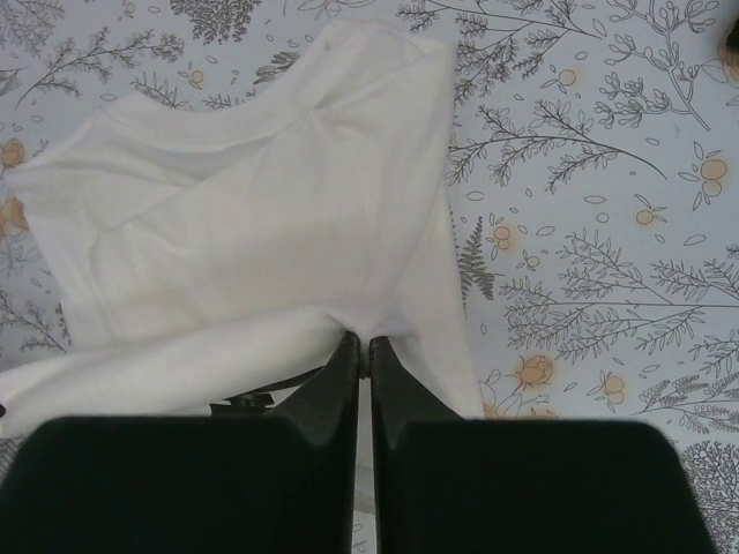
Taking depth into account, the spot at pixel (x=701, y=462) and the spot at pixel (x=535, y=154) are 7.9 in apart.
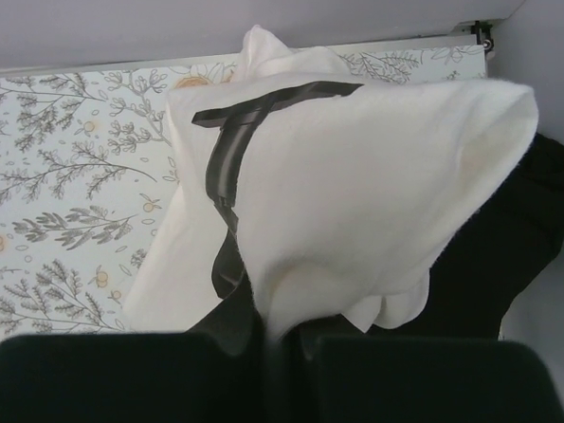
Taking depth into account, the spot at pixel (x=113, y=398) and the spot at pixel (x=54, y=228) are 13.8 in apart.
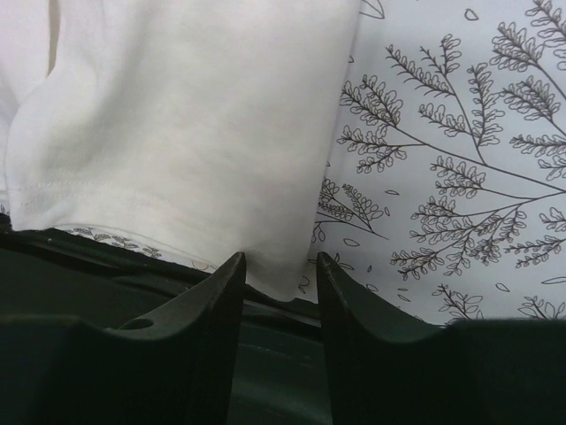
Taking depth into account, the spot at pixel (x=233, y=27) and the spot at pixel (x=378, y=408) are 4.6 in apart.
